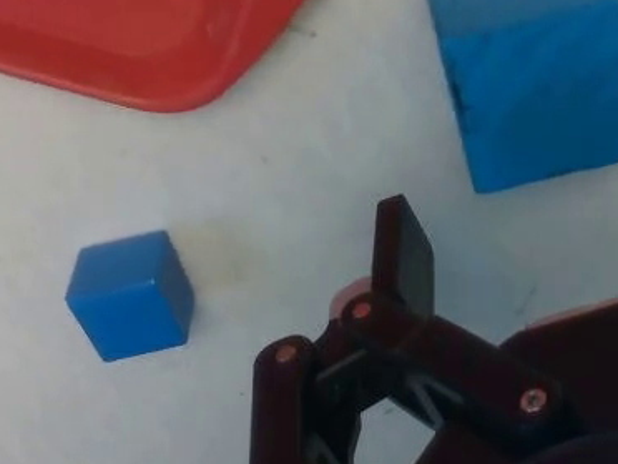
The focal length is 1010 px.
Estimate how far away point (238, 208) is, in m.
0.34
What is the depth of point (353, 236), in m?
0.35
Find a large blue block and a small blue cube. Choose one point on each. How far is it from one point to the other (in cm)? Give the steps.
Large blue block: at (529, 20), depth: about 25.8 cm
Small blue cube: at (130, 296), depth: about 32.2 cm
Offset across the image: about 14.0 cm
Depth offset = 32.2 - 25.8 = 6.4 cm
Distance = sqrt(offset across the image^2 + depth offset^2) = sqrt(14.0^2 + 6.4^2) = 15.4 cm
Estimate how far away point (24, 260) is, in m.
0.34
